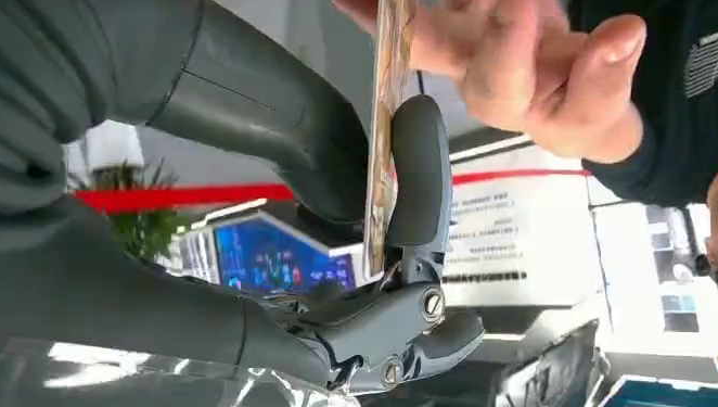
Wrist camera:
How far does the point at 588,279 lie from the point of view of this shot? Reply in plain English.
The depth of the point at 588,279 is 14.5 feet.

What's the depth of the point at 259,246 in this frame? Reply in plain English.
Measured from the camera, the point at 259,246 is 16.0 feet away.

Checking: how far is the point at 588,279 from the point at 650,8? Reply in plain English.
distance from the point at 588,279 to the point at 650,8 is roughly 14.0 feet

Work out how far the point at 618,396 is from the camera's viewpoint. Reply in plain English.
Measured from the camera, the point at 618,396 is 13.2 feet away.

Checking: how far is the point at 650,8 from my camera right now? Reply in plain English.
Measured from the camera, the point at 650,8 is 2.2 feet away.

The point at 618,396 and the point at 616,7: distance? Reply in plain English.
Measured in 3D, the distance from the point at 618,396 to the point at 616,7 is 14.2 feet.

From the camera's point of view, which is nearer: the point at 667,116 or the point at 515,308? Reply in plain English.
Of the point at 515,308 and the point at 667,116, the one nearer the lens is the point at 667,116.

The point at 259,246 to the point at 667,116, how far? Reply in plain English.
The straight-line distance between the point at 259,246 and the point at 667,116 is 14.7 feet.

